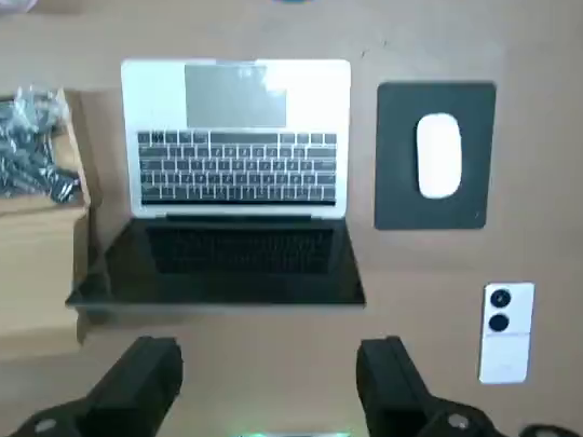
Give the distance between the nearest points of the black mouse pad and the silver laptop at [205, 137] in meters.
0.038
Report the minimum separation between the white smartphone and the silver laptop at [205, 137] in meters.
0.245
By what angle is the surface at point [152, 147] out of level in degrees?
1
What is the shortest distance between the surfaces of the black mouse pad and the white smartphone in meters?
0.091
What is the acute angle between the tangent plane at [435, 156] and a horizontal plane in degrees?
4
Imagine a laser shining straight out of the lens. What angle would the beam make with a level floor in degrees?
78
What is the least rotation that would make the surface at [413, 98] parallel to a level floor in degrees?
0
